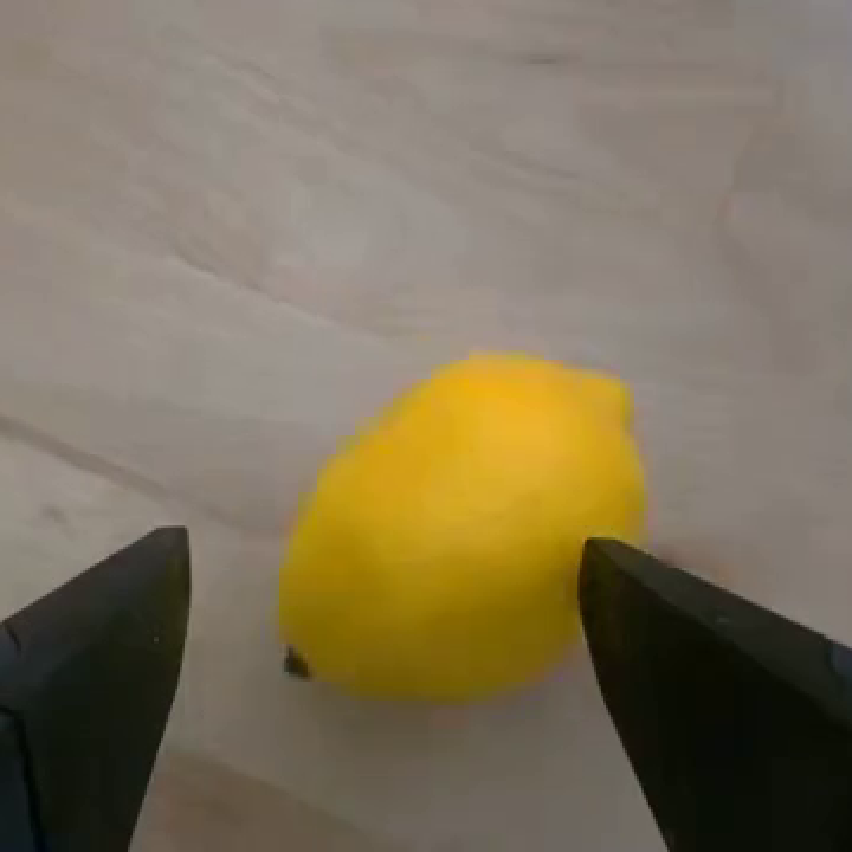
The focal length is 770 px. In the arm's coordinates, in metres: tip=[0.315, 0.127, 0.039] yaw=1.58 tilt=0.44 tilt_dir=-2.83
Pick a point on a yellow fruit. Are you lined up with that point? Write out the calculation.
Yellow fruit: at (455, 507)
Spot straight below the gripper: (396, 558)
Gap right in the picture ≈ 0.009 m
Gap up in the picture ≈ 0.008 m
Picture right, in the arm's axes = (cos(yaw), sin(yaw)) = (cos(1.58), sin(1.58)) = (-0.009, 1.000)
Picture up, in the arm's axes = (-sin(yaw), cos(yaw)) = (-1.000, -0.009)
Move = gap right × picture right + gap up × picture up = 0.009 × (-0.009, 1.000) + 0.008 × (-1.000, -0.009) = (-0.008, 0.009) m
Goal = tip + move = (0.315, 0.127) + (-0.008, 0.009) = (0.307, 0.136) m
Distance to move = √((-0.008)² + 0.009²) = 0.012 m
Lined up (within 0.02 m)? 0.012 < 0.02, so yes
